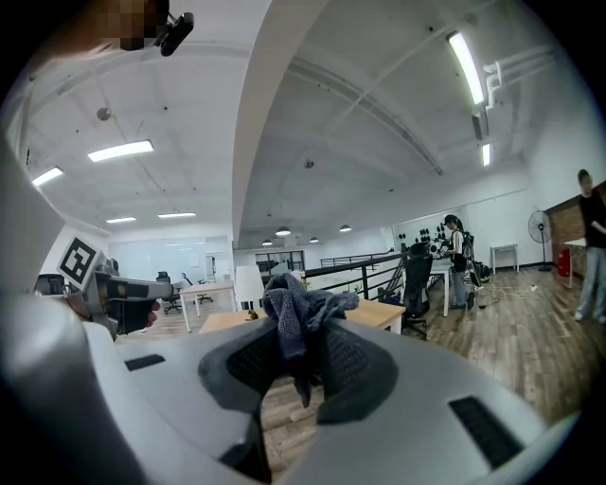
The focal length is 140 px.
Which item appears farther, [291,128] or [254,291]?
[291,128]

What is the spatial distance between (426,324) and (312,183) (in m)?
4.075

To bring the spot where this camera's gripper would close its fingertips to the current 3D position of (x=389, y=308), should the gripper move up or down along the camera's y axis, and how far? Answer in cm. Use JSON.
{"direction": "down", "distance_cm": 34.9}

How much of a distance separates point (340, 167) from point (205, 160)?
3.203m

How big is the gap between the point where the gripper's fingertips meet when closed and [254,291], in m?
0.613

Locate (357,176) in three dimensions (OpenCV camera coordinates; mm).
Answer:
(1589, -1995, 3793)

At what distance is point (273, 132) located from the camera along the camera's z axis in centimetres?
212.2

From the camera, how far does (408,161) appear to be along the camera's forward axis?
9.956 feet

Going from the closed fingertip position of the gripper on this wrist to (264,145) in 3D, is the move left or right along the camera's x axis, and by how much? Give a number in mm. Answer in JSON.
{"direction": "left", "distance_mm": 731}

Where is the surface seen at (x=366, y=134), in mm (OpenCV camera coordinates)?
(1270, -2205, 2283)

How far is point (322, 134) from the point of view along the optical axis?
2313 mm

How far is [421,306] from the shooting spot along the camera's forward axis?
3.977ft

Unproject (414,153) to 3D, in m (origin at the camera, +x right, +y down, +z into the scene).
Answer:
(2.823, -2.313, 2.721)

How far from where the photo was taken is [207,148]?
2230 millimetres

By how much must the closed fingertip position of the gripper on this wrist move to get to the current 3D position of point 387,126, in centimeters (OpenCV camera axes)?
(157.9, -225.3, 186.2)

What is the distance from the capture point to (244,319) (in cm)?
88.9

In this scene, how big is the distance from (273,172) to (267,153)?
2.150ft

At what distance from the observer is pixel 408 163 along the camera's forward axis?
3116 mm

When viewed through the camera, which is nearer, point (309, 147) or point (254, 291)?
point (254, 291)

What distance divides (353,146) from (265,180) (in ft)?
7.540

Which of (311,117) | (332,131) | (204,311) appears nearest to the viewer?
(311,117)

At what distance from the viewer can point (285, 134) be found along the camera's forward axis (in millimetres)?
2227

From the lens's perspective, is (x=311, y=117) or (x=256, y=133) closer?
(x=256, y=133)

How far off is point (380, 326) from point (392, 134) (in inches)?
135.42

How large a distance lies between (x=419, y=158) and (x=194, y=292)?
6.002m

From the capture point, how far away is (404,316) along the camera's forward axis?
4.599 feet

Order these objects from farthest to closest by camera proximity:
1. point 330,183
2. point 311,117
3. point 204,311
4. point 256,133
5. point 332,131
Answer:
1. point 330,183
2. point 204,311
3. point 332,131
4. point 311,117
5. point 256,133
